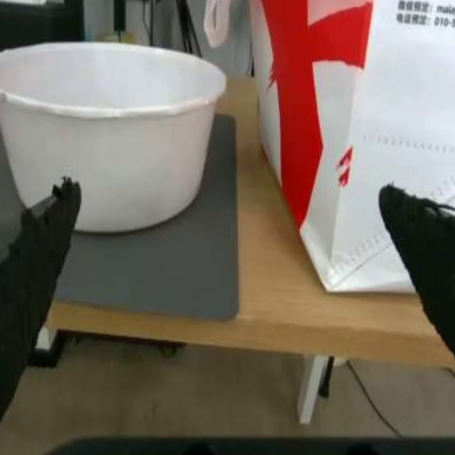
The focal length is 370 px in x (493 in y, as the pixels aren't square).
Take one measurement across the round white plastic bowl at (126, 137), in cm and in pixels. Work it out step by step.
Real span ≈ 17.8 cm
Edges: (2, 135), (209, 139)
Apparent span = √((209 − 2)² + (139 − 135)²) = 207 px
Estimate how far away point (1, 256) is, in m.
0.086
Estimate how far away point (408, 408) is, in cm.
126.8
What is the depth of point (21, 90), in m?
0.400
